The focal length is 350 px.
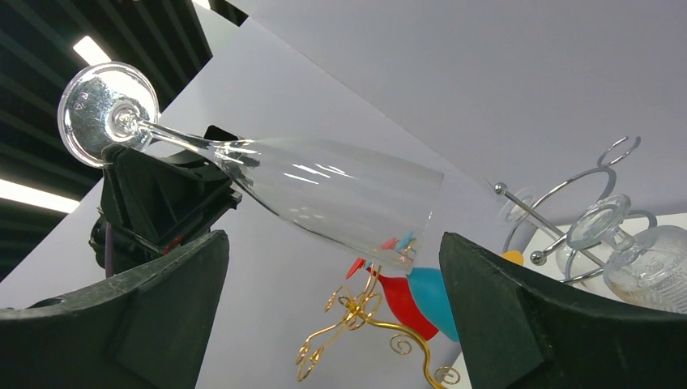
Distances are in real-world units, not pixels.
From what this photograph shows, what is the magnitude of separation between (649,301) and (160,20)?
2567mm

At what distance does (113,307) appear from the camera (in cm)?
7.3

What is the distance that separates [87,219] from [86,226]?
0.017 meters

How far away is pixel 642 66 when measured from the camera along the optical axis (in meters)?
0.419

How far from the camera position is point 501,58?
0.543 m

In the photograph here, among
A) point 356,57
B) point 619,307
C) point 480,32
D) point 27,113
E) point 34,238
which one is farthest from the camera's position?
point 34,238

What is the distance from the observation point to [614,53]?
426 mm

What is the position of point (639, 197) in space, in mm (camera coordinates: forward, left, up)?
(596, -513, -6)

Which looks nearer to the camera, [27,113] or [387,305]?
[387,305]

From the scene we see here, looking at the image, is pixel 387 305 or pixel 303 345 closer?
pixel 387 305

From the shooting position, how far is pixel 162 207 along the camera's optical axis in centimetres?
28.0

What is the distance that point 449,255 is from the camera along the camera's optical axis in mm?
138

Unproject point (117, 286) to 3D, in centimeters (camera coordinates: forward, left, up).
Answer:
(8.5, 5.5, -2.3)

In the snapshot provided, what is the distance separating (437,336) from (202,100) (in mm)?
814

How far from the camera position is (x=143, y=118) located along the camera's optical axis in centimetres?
24.0

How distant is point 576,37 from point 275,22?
68.6 centimetres

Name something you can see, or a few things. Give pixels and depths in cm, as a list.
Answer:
- bowl [340, 194]: 17.0 cm

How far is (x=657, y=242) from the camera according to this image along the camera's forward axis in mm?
253
